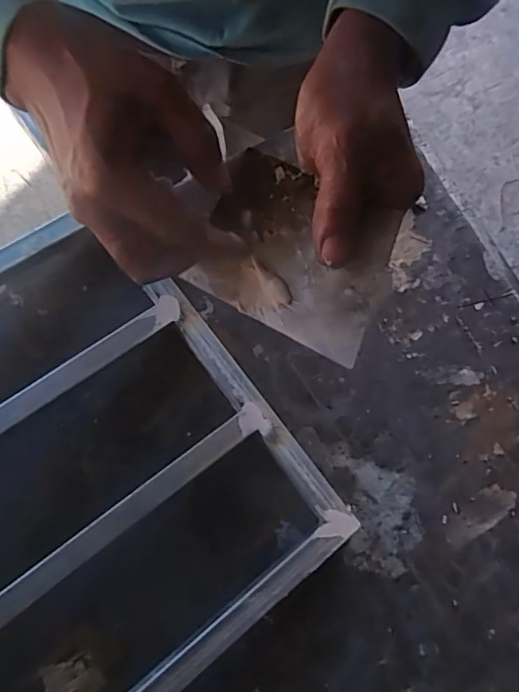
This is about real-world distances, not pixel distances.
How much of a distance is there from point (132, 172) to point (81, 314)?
8.77 inches

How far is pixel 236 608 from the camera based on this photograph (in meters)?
0.39

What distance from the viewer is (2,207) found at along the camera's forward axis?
1.26 metres

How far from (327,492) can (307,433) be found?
52 mm

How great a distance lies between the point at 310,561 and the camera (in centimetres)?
39.7

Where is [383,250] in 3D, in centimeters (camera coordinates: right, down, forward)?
(6.7, -5.2, 28.3)

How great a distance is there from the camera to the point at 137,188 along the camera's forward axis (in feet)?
0.89

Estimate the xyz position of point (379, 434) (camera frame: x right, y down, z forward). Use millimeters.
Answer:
(103, 76, 447)

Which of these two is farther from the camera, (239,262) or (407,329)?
(407,329)

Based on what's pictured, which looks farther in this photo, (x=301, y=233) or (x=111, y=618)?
(x=111, y=618)

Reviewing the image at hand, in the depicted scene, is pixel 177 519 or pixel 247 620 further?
pixel 177 519

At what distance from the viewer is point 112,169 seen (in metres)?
0.26

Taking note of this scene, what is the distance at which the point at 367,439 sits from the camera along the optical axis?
0.45 metres

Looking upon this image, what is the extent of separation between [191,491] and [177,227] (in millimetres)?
244

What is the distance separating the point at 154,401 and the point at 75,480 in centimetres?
9.2

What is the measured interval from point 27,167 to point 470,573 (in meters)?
1.28

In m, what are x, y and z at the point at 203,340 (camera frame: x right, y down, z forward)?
(-0.047, -0.005, 0.435)

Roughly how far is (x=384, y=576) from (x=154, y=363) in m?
0.26

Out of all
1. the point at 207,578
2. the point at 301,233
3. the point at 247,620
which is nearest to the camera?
the point at 301,233

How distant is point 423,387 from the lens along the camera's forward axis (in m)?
0.46

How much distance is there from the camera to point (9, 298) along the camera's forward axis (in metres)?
0.46

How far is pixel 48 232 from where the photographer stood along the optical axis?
438mm

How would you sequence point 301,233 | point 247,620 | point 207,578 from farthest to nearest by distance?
point 207,578, point 247,620, point 301,233
